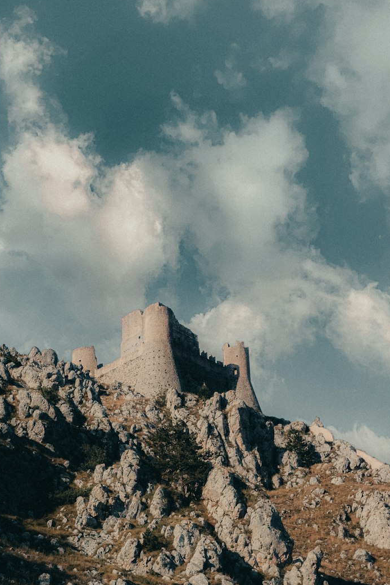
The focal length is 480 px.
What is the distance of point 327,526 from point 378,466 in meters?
24.1

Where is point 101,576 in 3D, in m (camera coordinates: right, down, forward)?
(-5.95, 18.34, 28.77)

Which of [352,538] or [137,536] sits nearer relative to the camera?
[137,536]

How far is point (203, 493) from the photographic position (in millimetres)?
41516

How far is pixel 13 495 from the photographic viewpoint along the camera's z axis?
35.4 meters

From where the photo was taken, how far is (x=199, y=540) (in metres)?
32.0

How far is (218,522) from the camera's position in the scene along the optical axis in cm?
3649

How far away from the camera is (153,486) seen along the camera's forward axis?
4099 centimetres

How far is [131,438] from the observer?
5015cm

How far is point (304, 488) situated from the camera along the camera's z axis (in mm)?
52563

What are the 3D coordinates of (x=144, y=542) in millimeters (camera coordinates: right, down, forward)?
(-3621, 18102, 32732)

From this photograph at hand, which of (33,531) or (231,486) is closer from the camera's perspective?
(33,531)

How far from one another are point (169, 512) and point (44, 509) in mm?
10181

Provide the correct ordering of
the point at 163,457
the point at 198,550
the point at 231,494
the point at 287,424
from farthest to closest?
the point at 287,424, the point at 163,457, the point at 231,494, the point at 198,550

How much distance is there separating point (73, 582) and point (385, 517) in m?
27.2

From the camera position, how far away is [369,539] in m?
40.0

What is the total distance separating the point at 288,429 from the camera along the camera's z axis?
223 feet

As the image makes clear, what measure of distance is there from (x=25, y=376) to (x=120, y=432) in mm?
15488

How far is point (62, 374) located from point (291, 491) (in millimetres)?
32360

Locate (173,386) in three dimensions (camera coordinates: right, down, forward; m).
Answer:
(-3.41, 15.34, 74.49)

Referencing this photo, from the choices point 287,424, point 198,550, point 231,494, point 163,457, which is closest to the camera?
point 198,550

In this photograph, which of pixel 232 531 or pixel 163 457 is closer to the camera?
pixel 232 531

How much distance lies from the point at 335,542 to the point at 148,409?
2900cm
